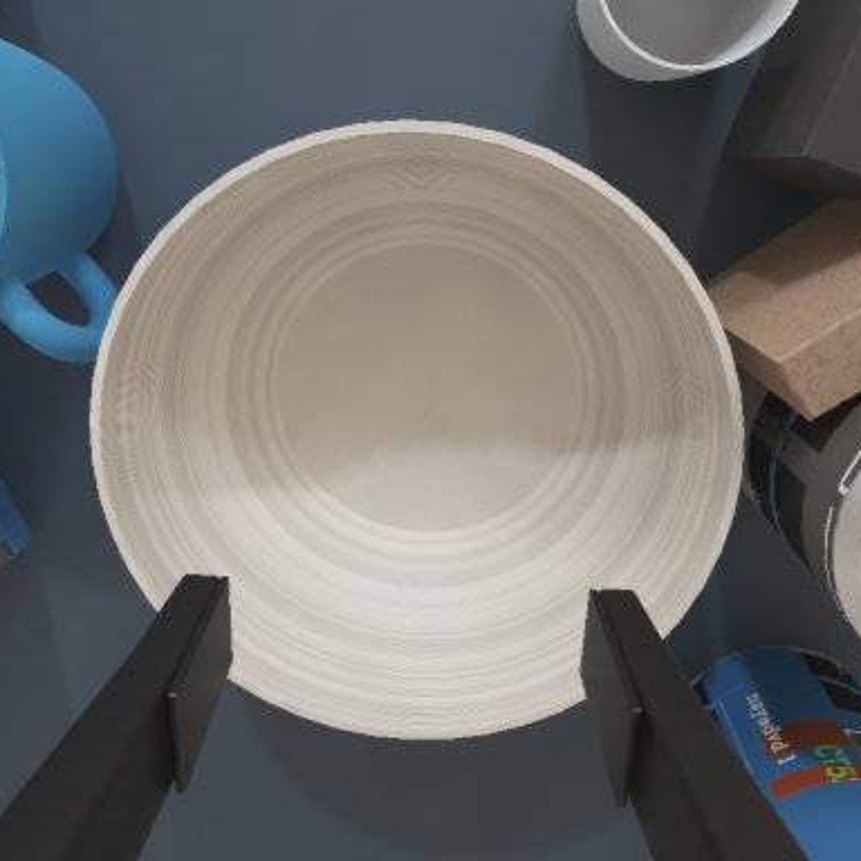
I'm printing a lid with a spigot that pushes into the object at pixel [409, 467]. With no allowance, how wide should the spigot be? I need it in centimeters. 16.4
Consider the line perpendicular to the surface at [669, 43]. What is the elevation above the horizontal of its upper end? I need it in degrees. 90
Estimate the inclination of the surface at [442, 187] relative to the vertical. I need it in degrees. 33
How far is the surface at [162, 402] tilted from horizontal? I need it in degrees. 69
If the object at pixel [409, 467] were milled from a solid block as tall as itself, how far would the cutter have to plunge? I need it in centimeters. 6.8
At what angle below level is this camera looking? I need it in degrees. 72
